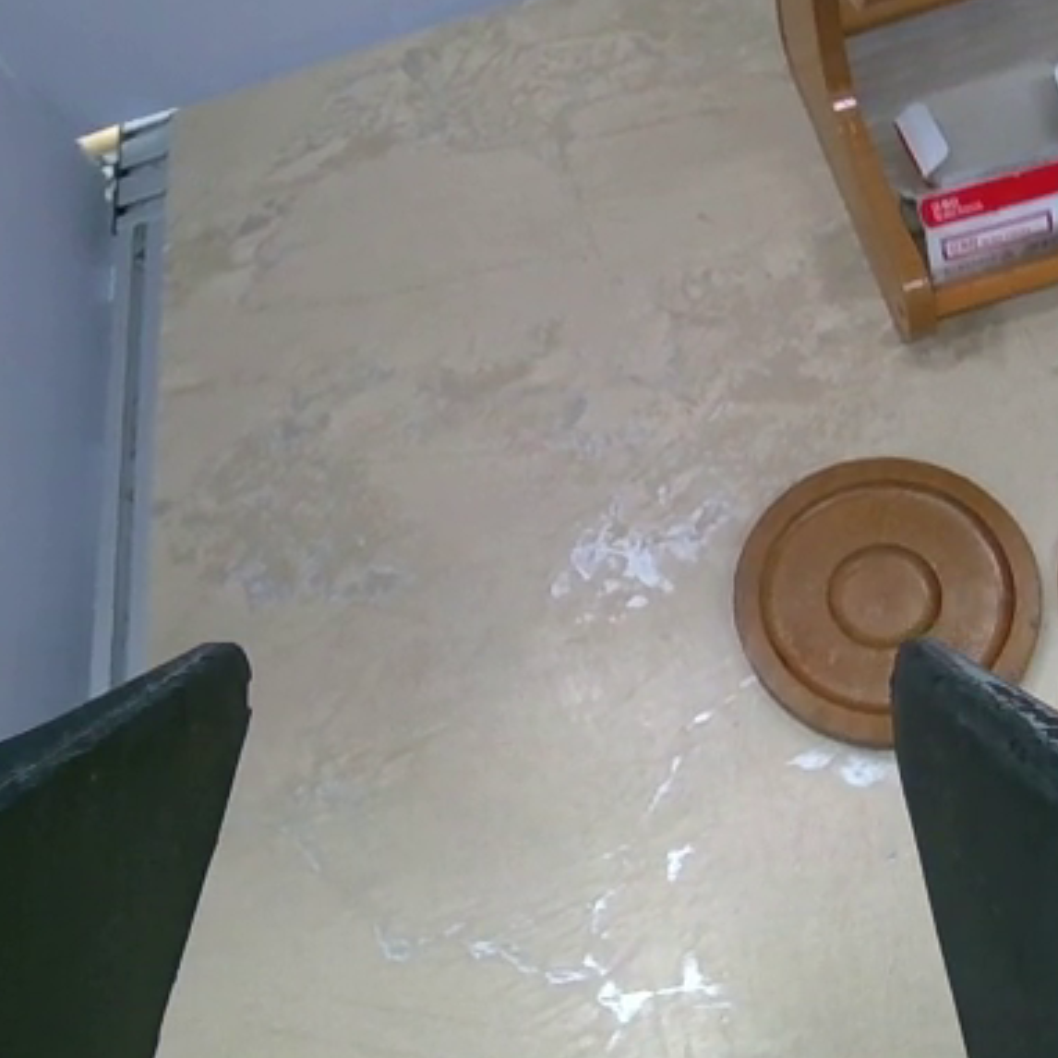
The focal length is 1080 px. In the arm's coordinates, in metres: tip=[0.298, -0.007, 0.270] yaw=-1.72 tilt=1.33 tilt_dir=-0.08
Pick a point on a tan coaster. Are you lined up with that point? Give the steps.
Tan coaster: at (879, 552)
Going straight down, the gripper lands at: (774, 903)
Error right in the picture ≈ 0.049 m
Error up in the picture ≈ 0.121 m
Picture right, in the arm's axes = (cos(yaw), sin(yaw)) = (cos(-1.72), sin(-1.72)) = (-0.149, -0.989)
Picture up, in the arm's axes = (-sin(yaw), cos(yaw)) = (0.989, -0.149)
Move = error right × picture right + error up × picture up = 0.049 × (-0.149, -0.989) + 0.121 × (0.989, -0.149) = (0.112, -0.066) m
Goal = tip + move = (0.298, -0.007) + (0.112, -0.066) = (0.410, -0.073) m
Length of the move = √(0.112² + (-0.066)²) = 0.130 m
Lined up (within 0.02 m)? 0.130 ≥ 0.02, so no
